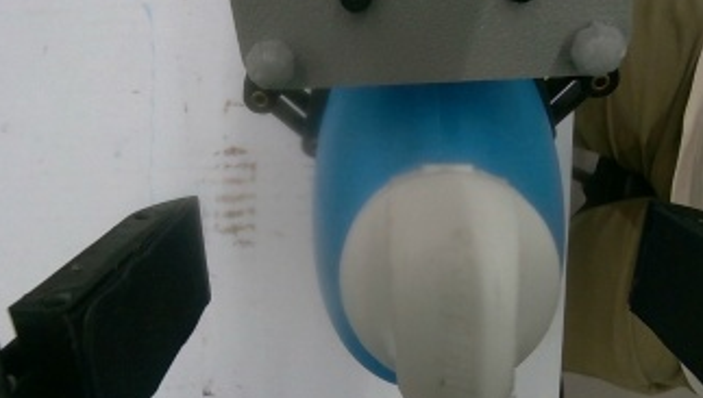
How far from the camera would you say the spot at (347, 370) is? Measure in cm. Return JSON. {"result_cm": 34.8}
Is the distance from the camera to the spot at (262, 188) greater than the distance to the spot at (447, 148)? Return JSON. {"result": true}
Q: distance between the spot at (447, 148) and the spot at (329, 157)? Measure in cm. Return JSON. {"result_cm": 2.3}
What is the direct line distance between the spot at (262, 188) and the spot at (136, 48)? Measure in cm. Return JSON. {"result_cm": 13.6}
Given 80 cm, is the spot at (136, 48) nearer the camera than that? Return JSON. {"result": true}
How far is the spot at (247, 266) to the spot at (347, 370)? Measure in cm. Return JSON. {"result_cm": 10.5}
